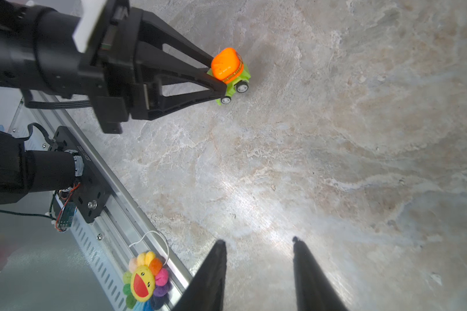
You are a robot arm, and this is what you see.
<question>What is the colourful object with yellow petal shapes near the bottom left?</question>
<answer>A flower-shaped toy</answer>
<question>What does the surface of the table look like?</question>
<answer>It is a grey-beige, marbled, stone-like surface with a slight sheen.</answer>
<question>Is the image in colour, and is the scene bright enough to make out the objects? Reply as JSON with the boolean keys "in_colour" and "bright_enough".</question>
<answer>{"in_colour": true, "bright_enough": true}</answer>
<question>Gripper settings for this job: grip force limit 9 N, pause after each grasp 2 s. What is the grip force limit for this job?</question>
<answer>The grip force limit is 9 N.</answer>
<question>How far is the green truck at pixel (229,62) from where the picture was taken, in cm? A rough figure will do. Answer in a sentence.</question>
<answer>From the lens, the green truck at pixel (229,62) is about 18 cm away.</answer>
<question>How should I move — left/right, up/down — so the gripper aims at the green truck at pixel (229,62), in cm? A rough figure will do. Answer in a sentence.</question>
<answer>The gripper is lined up with the green truck at pixel (229,62) once it moves 3 cm left and 7 cm up.</answer>
